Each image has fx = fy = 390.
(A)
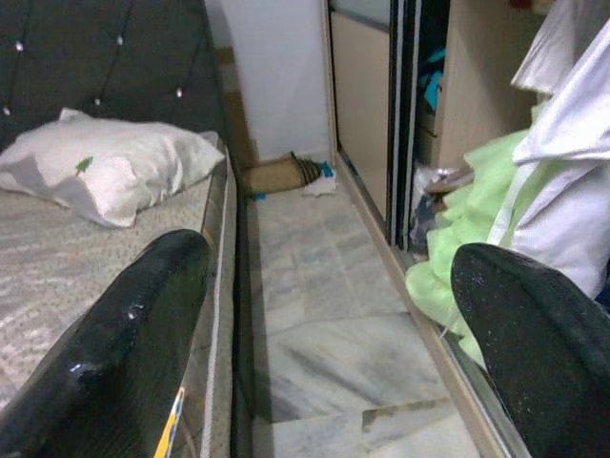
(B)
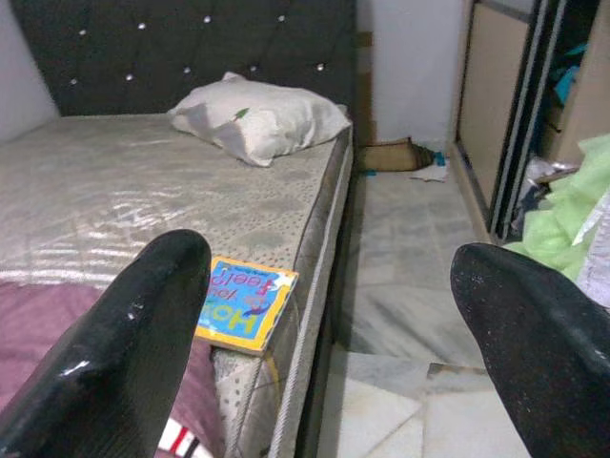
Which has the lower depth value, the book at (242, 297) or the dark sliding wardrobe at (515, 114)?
The book sits closer.

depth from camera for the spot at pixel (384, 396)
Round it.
Roughly 0.92 m.

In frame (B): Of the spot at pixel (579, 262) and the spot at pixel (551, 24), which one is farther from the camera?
The spot at pixel (551, 24) sits farther back.

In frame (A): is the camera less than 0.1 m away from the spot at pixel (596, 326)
Yes

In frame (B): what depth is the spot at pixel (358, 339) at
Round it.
About 1.06 m from the camera.

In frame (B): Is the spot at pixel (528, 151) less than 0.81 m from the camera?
No

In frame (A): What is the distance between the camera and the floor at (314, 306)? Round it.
Its depth is about 1.16 m.

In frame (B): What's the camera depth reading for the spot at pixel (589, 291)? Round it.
Roughly 0.65 m from the viewpoint.

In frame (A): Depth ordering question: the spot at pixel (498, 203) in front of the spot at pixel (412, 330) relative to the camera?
Yes

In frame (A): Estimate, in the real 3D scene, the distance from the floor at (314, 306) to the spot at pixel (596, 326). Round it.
Straight line: 1.13 m.

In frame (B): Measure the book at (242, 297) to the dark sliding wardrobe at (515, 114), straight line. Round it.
Best guess: 0.90 m.

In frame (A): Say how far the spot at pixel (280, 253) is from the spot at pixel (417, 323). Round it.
Straight line: 0.55 m.

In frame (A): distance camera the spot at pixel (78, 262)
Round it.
About 0.80 m from the camera.

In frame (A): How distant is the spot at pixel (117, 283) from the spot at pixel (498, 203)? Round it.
The distance is about 0.70 m.

